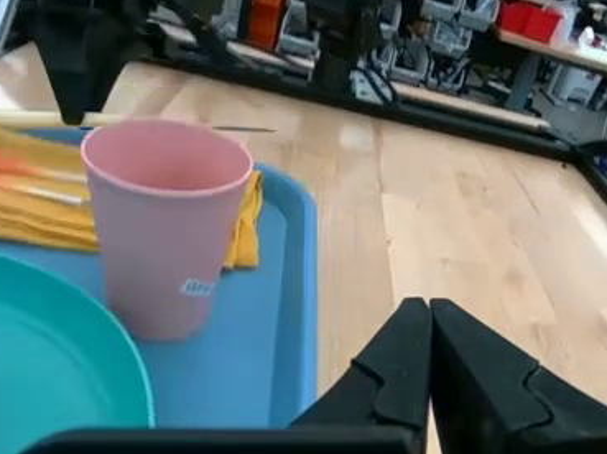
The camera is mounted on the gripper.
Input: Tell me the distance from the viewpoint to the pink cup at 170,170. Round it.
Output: 0.29 m
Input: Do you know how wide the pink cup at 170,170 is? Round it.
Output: 0.07 m
